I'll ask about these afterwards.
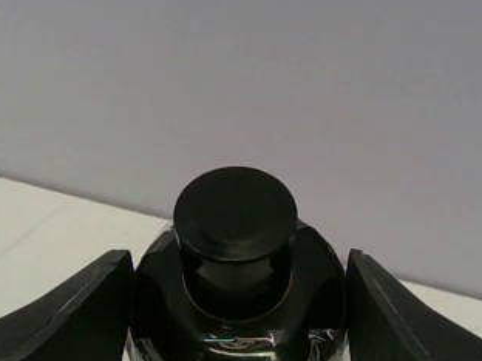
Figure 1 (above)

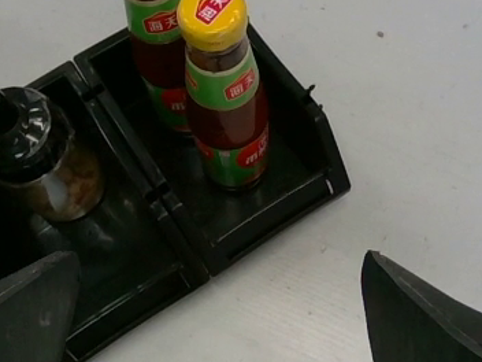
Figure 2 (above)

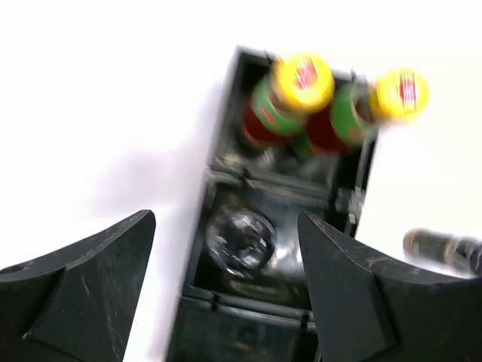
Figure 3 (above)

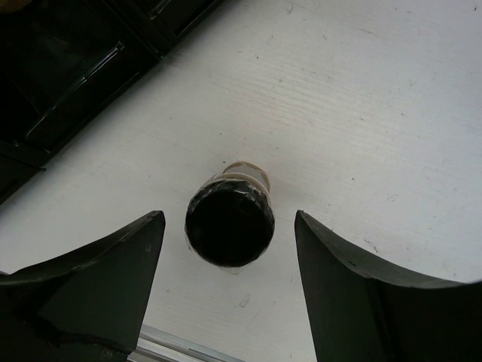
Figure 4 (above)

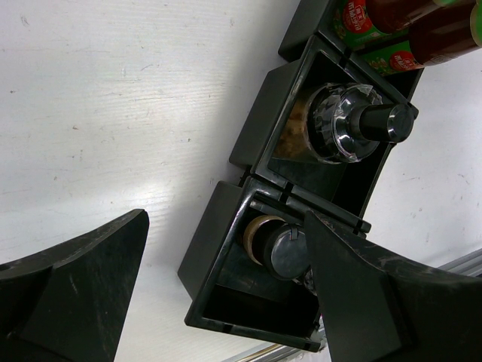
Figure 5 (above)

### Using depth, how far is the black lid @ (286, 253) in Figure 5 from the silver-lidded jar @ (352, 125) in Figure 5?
I get 100 mm.

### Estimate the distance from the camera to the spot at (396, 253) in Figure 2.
The camera is 400 mm from the spot at (396, 253) in Figure 2.

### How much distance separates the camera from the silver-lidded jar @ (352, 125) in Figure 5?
Roughly 203 mm.

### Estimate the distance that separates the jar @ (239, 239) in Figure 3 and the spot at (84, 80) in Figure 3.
Around 267 mm.

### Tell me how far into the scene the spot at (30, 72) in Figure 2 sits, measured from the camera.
I'd say 475 mm.

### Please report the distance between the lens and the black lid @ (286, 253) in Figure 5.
Somewhere near 206 mm.

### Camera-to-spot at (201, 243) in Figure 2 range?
Somewhere near 355 mm.

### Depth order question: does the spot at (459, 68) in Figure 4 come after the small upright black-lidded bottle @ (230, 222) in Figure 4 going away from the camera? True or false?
True

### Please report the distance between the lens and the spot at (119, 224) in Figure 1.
Looks like 294 mm.

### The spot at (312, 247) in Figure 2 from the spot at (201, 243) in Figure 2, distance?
They're about 95 mm apart.

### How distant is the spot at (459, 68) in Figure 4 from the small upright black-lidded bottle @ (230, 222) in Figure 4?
Estimated: 203 mm.

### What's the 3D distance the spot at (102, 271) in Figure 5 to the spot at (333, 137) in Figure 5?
Somewhere around 168 mm.

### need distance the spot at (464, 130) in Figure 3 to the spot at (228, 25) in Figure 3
327 mm

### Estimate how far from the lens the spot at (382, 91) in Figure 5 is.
Roughly 262 mm.

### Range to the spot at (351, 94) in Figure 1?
The depth is 197 mm.

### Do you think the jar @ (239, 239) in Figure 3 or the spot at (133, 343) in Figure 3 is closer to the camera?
The jar @ (239, 239) in Figure 3 is in front.

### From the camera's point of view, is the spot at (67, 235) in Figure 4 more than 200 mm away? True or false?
True

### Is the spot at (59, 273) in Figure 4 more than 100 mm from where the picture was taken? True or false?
False

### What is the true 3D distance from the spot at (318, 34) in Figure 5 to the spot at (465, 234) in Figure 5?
~458 mm

